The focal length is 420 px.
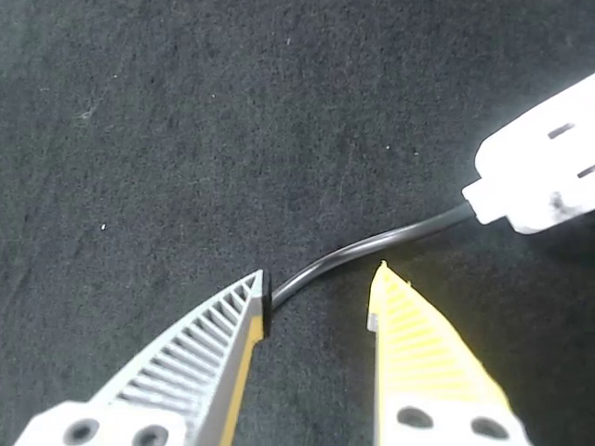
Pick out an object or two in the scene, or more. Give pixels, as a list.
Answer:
- corded socket (544,163)
- black cord (390,240)

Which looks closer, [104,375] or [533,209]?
[533,209]

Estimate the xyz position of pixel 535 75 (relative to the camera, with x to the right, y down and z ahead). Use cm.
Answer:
(5.8, -3.6, 10.2)

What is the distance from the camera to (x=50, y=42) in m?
0.155

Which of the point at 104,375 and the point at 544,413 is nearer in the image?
the point at 544,413

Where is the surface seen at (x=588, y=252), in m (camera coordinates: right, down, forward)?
(0.065, 0.007, 0.094)

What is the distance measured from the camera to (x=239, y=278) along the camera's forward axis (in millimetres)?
120

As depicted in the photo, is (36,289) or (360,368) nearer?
(360,368)

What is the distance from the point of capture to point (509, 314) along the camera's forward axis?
0.098m

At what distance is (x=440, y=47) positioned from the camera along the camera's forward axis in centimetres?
11.0

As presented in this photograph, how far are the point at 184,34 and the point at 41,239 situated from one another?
0.280ft

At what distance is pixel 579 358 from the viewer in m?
0.093

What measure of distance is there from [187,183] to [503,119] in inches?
3.53

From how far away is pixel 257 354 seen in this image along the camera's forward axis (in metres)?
0.116

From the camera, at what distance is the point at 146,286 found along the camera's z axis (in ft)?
0.430

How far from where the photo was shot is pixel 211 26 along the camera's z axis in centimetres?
13.3

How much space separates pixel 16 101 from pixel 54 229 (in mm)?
54
